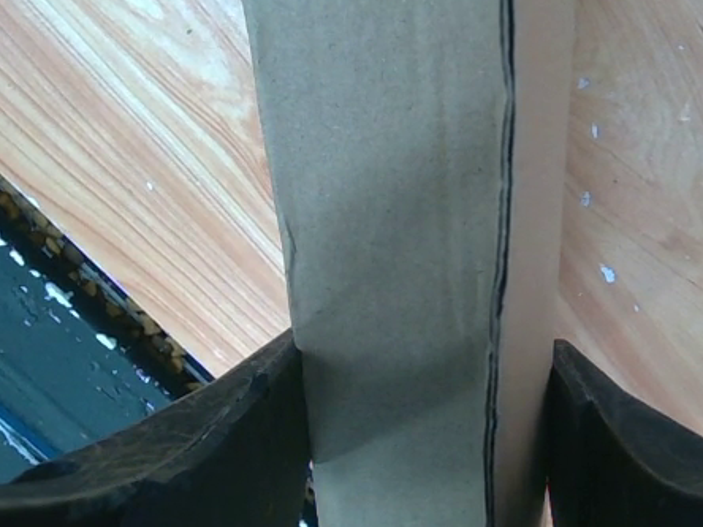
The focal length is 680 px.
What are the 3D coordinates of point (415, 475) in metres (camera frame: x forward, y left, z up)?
(0.131, -0.013, -0.041)

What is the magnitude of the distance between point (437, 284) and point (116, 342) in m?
0.181

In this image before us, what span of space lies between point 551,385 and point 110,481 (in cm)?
7.6

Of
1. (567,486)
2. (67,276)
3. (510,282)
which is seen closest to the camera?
(567,486)

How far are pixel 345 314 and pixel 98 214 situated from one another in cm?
14.7

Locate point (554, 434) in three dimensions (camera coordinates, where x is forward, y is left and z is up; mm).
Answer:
(106, -33, -28)

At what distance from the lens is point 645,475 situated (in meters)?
0.069

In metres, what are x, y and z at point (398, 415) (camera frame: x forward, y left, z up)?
(0.127, -0.009, -0.028)

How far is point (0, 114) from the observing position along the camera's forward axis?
0.767 ft

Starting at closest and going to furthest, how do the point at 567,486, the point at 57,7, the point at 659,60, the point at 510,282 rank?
the point at 567,486, the point at 510,282, the point at 659,60, the point at 57,7

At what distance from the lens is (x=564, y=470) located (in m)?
0.097

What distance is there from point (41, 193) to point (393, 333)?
16.7 cm

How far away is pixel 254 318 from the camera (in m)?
0.245

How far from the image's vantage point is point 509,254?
0.113 metres

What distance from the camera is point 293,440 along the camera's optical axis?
0.119 meters

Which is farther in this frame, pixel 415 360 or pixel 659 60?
pixel 659 60

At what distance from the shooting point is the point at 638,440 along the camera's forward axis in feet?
0.265

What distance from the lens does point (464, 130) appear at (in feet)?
0.346

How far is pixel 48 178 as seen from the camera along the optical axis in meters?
0.240

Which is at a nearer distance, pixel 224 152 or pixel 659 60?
pixel 659 60

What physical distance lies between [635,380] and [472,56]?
0.159 metres

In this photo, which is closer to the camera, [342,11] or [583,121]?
[342,11]

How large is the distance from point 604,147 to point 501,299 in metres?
0.099
